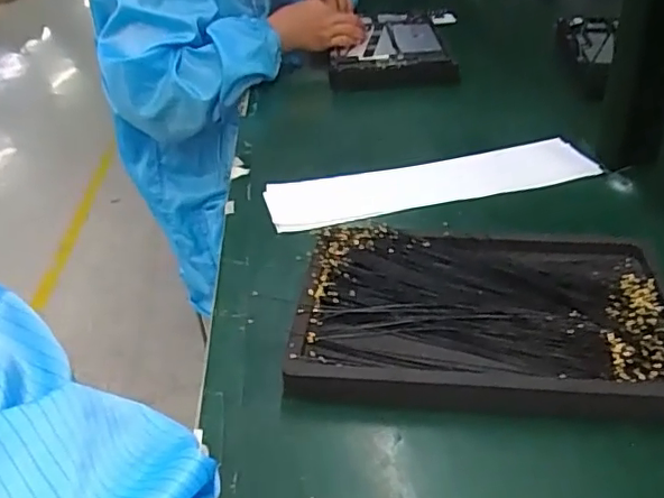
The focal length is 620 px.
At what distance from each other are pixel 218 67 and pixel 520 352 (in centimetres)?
57.6

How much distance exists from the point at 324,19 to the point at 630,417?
645mm

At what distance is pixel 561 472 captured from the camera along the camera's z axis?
32.3 cm

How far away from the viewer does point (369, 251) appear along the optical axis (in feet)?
1.495

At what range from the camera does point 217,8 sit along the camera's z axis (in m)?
0.830

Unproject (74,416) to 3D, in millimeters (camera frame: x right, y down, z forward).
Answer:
(-97, 64, 241)

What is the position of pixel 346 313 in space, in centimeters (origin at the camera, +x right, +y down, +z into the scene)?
(0.9, 4.3, 41.8)

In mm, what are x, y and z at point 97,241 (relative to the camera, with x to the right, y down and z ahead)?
(-826, -26, 2236)

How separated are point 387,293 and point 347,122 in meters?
0.385

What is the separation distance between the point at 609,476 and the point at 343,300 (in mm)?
192

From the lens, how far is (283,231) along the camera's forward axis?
0.536 metres

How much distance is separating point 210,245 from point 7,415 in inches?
31.74

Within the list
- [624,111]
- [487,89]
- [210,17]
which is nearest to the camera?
[624,111]

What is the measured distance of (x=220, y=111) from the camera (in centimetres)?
81.3

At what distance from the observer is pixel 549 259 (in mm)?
443

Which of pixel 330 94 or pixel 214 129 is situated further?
pixel 214 129

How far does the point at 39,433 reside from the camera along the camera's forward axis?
22.9 centimetres

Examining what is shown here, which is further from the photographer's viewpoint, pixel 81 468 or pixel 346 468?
pixel 346 468

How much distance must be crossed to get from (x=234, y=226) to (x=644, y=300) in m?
0.333

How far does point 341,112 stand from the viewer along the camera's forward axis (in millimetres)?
776

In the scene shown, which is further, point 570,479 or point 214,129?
point 214,129

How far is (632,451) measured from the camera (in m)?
0.326

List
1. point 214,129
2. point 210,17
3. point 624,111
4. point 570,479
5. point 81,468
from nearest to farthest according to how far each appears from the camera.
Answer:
point 81,468 → point 570,479 → point 624,111 → point 210,17 → point 214,129
